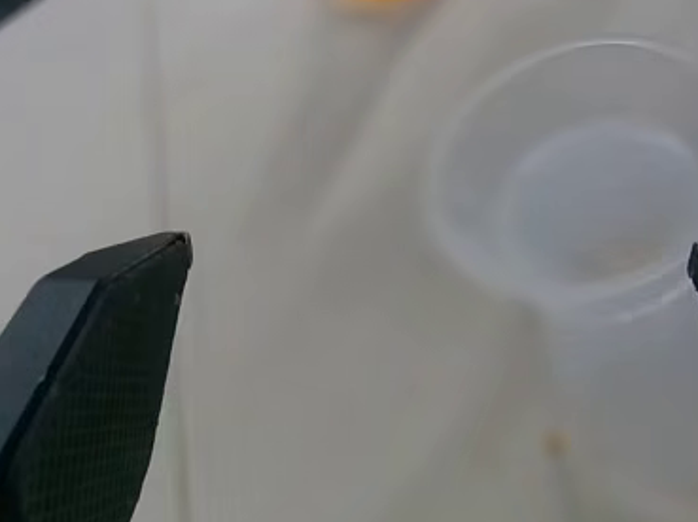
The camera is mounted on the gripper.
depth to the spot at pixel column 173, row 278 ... 3.7 inches.
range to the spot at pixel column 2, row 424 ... 2.4 inches.
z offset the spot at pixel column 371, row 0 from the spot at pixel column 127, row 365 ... 16.4 inches.
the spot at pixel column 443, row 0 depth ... 17.7 inches.
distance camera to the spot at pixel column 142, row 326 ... 3.3 inches.
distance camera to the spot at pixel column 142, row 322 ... 3.3 inches.
